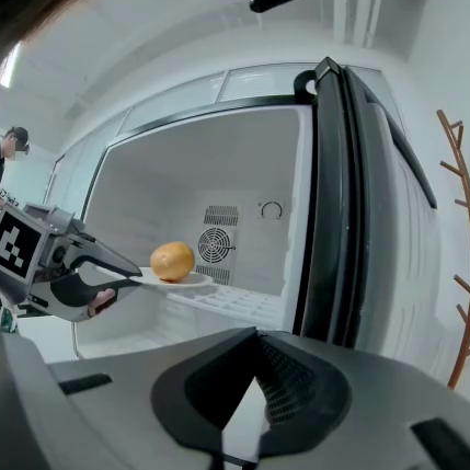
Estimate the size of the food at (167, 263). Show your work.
Physical span ~ 6.4 cm
Edges: (154, 271), (192, 251)
Span in pixels = sqrt((192 - 154)**2 + (271 - 251)**2) = 43 px
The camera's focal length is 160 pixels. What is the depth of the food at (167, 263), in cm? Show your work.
Distance from the camera = focal length * physical span / span in pixels = 160 * 6.4 / 43 = 23.8 cm
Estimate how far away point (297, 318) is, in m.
0.12
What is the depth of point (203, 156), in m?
0.25
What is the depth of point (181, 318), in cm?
36.9
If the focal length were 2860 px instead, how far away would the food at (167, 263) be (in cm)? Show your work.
Distance from the camera = focal length * physical span / span in pixels = 2860 * 6.4 / 43 = 425.7 cm
